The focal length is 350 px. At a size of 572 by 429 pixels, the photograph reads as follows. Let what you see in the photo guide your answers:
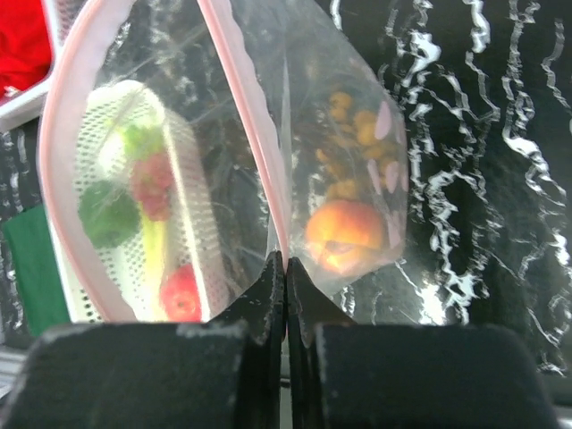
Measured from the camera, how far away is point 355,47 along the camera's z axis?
0.397m

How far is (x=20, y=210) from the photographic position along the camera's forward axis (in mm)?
658

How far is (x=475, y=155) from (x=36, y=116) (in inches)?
27.19

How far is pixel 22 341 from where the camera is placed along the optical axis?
69.8 centimetres

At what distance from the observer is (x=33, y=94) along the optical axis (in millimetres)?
461

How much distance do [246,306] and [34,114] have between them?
0.673 metres

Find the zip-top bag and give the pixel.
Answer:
(180, 99)

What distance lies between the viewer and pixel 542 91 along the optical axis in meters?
0.332

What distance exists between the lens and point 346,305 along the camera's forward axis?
16.76 inches

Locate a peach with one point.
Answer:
[344, 234]

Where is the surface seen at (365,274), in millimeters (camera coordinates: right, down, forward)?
(90, 67, 413)

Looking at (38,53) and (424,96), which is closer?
(424,96)

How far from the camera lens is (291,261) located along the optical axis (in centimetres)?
13.5

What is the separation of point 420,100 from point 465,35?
0.075 m

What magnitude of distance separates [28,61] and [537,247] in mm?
691

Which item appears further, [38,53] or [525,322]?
[38,53]

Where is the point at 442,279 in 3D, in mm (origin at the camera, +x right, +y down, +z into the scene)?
(168, 67, 381)

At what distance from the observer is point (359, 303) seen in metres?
0.419

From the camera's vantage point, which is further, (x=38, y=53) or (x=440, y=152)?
(x=38, y=53)
